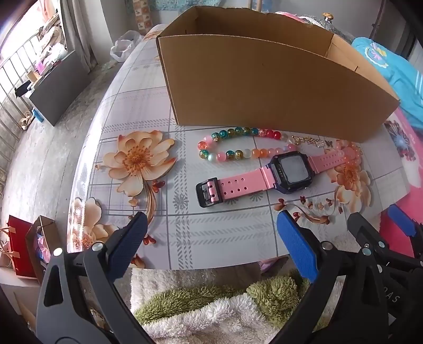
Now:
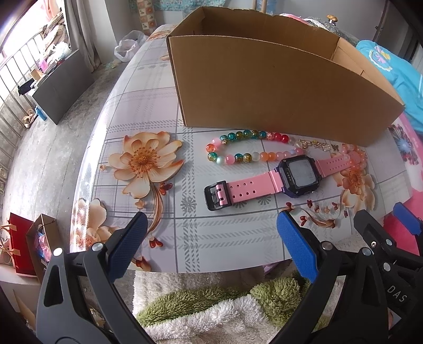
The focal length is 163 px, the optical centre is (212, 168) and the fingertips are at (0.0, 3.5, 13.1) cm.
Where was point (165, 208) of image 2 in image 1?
[157, 205]
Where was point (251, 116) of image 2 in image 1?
[242, 114]
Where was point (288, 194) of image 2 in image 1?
[281, 190]
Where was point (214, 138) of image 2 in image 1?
[206, 136]
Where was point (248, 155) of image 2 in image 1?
[240, 152]
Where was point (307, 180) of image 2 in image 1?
[299, 176]
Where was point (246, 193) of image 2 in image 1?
[237, 190]
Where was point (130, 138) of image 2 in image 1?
[124, 138]
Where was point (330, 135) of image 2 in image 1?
[325, 132]
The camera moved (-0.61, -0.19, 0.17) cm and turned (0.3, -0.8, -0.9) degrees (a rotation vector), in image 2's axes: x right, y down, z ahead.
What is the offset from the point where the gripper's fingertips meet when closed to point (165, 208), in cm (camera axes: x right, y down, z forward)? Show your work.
Same point in image 1: (157, 205)
Lens distortion: small
Corrected for the turn = (157, 205) rotated by (-0.3, 0.8, 0.9) degrees = (159, 205)
Disparity in x = 159 - 165 = -6 px, too small to triangulate
Depth by eye: about 14.8 cm
Right of the camera: about -4.6 cm
Down from the camera: about 3.8 cm
From the fingertips = (right, down, depth) - fingertips = (-4.6, 3.8, 14.8) - (0.0, 3.5, 13.1) = (-4.6, 0.3, 1.7) cm
Would closing now pinch that exact spot? no
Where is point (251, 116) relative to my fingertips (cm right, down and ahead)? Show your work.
Same point in image 1: (242, 114)
Lens distortion: small
Corrected for the turn = (242, 114) rotated by (-0.3, 0.8, 0.9) degrees = (245, 115)
Disparity in x = 245 - 251 = -6 px, too small to triangulate
Depth by eye: about 16.6 cm
Right of the camera: about 4.2 cm
Down from the camera: about -5.6 cm
From the fingertips = (right, down, depth) - fingertips = (4.2, -5.6, 16.6) - (0.0, 3.5, 13.1) = (4.2, -9.1, 3.5) cm
Would closing now pinch that exact spot? no
